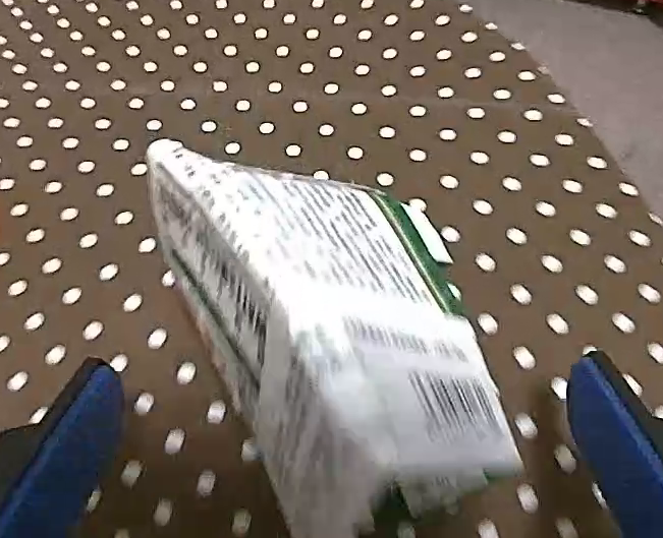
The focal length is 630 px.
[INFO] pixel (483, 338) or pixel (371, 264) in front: pixel (371, 264)
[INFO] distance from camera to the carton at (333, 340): 8 centimeters
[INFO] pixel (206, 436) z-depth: 13 centimeters
